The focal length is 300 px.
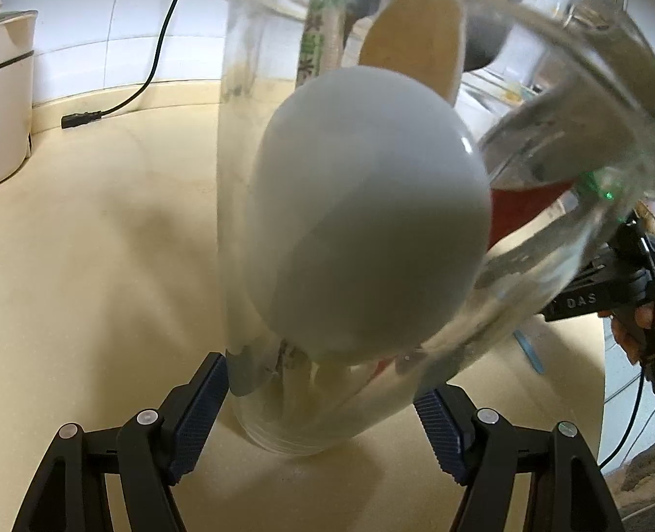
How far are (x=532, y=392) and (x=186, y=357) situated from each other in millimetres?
236

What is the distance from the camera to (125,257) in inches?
6.43

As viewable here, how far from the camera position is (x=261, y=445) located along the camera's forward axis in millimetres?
113

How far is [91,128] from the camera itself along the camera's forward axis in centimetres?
28.0

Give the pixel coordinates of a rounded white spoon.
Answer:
(368, 211)

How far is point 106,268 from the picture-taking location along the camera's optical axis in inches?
6.00

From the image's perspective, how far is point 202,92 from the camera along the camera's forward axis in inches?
16.02

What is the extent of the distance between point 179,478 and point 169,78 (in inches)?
19.97

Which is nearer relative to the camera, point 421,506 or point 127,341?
point 421,506

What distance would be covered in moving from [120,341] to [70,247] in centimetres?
9.3

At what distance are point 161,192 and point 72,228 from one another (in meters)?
0.082

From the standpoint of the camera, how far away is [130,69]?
0.984 ft

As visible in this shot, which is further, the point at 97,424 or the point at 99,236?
the point at 99,236

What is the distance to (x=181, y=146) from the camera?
0.291 m

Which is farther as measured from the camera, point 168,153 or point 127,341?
point 168,153

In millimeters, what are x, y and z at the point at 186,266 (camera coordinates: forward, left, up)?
(174, 88, 0)

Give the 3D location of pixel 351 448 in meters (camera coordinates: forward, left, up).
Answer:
(0.123, -0.012, -0.085)

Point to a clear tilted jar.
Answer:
(275,415)

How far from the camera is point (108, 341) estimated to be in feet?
0.400
